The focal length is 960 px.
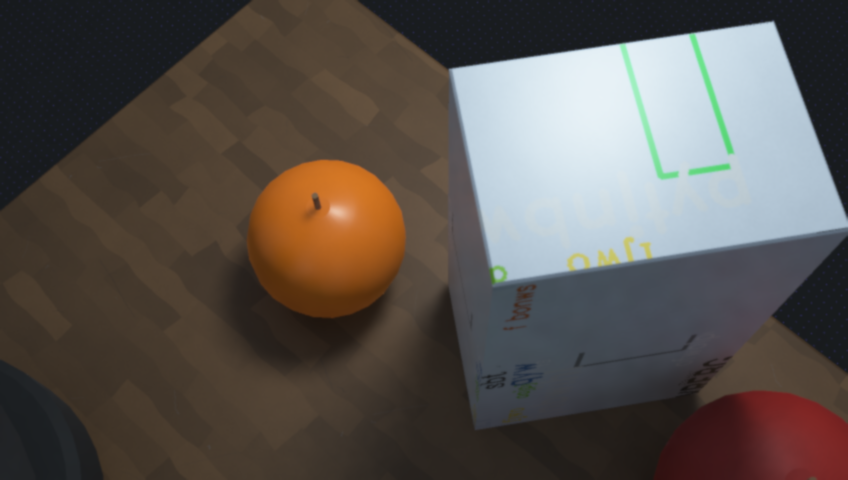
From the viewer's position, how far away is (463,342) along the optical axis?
38.0 cm

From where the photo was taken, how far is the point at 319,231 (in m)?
0.367

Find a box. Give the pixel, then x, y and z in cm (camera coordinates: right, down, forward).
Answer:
(627,217), at (5.3, -0.6, 24.9)

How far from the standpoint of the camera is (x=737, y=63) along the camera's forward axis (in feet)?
0.875

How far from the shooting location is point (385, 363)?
40.7 centimetres

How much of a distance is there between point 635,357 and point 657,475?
0.050m

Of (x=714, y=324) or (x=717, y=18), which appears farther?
(x=717, y=18)

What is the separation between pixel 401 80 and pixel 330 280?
134mm

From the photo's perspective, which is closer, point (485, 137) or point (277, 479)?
point (485, 137)

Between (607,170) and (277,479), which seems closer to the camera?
(607,170)

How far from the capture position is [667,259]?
245mm

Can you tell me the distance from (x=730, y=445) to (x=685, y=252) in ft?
0.357

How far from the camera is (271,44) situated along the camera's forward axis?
1.551 feet

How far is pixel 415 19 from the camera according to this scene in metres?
1.205

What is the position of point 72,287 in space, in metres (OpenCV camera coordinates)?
(-0.155, 0.021, 0.423)

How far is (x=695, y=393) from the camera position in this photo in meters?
0.397

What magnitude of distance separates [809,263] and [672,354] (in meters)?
0.078

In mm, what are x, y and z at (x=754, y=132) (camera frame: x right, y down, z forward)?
(89, -29, 258)
